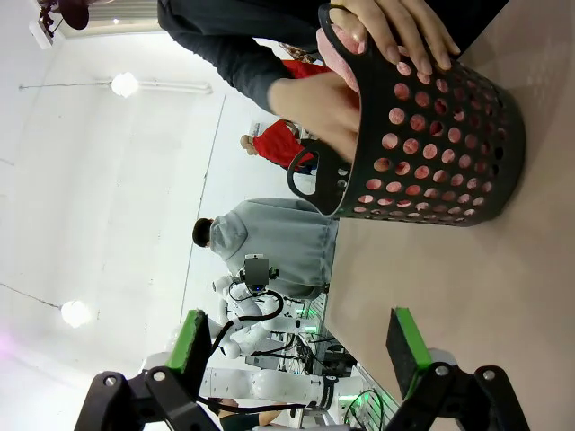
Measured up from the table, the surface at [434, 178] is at 117 mm.
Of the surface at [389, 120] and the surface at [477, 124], the surface at [389, 120] is higher.
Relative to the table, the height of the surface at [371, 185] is 179 mm.
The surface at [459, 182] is 87 mm above the table.
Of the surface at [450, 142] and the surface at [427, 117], the surface at [427, 117] is higher.
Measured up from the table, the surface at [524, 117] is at 0 mm.
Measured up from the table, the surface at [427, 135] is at 138 mm.
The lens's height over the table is 259 mm.
